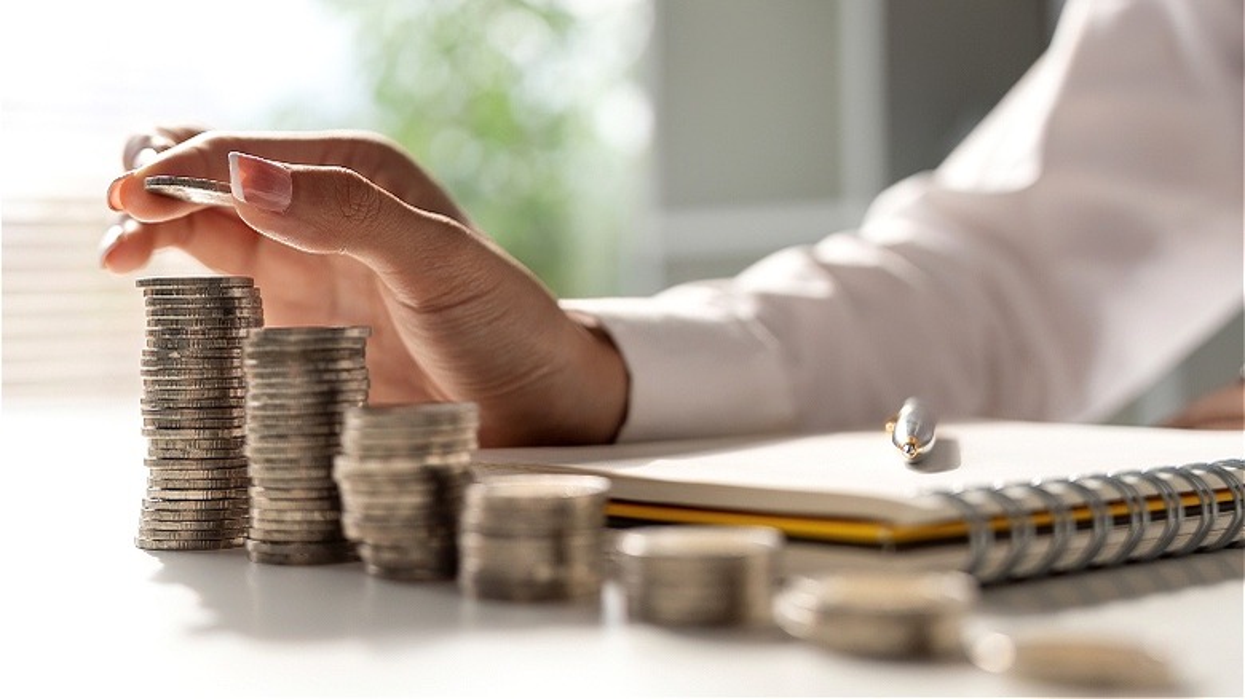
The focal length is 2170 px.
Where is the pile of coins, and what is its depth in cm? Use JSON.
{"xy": [195, 410], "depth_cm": 43.4}
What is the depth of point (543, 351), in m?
0.53
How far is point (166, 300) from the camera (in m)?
0.44
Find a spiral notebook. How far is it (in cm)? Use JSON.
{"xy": [942, 492], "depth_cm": 37.0}
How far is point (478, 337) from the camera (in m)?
0.51
